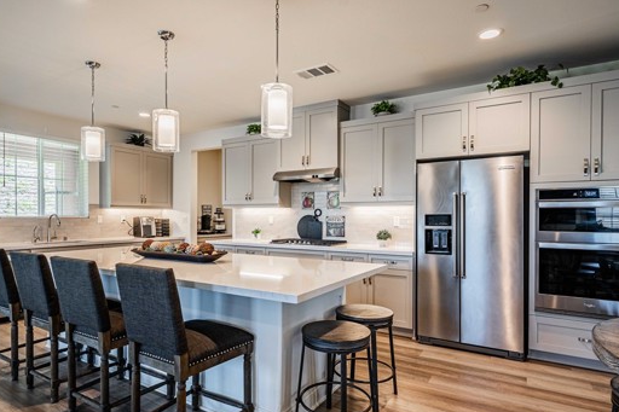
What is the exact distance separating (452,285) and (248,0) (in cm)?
294

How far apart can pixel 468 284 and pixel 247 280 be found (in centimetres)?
237

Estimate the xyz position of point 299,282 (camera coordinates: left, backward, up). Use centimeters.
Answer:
(6, -201, -41)

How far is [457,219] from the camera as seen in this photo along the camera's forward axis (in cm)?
360

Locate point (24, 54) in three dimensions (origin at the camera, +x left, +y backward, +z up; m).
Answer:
(2.44, -3.19, 1.29)

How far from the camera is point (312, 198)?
5189 mm

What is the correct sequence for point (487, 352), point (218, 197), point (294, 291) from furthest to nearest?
point (218, 197), point (487, 352), point (294, 291)

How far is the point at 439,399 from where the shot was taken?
259 centimetres

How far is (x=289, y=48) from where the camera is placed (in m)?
3.21

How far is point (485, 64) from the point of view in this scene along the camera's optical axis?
3.62 metres

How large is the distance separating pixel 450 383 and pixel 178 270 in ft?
7.08

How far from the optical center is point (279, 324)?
81.8 inches

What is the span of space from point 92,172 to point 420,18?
496 cm

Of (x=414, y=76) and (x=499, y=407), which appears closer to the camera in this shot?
(x=499, y=407)

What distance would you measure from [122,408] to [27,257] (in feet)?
3.82

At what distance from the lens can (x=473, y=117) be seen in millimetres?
3649

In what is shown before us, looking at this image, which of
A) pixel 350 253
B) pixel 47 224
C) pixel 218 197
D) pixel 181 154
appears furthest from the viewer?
pixel 218 197

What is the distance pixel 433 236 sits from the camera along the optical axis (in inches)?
148

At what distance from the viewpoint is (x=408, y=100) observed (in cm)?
456

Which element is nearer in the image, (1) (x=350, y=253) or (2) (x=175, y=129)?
(2) (x=175, y=129)

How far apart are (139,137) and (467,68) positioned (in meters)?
4.84

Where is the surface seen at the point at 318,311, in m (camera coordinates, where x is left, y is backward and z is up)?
(-0.06, -2.49, -0.70)

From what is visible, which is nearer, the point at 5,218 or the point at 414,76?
the point at 414,76
